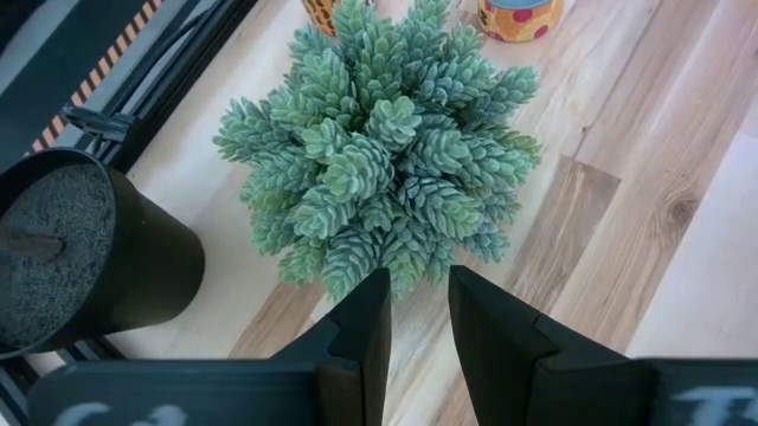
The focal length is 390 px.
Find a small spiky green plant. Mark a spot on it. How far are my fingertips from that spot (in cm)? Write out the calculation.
Where the fingertips would meet: at (418, 284), depth ≈ 11.0 cm
Small spiky green plant: at (385, 154), depth ≈ 14.7 cm
Ahead = object depth − fingertip depth = 14.7 − 11.0 = 3.7 cm
Right of the fingertips ≈ -0.9 cm
Down from the fingertips ≈ -4.3 cm
Straight-line distance = √(ahead² + right² + down²) = √(3.7² + (-0.9)² + (-4.3)²) = 5.7 cm
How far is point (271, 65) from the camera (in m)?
0.345
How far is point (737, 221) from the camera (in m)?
0.224
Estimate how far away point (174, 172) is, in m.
0.334
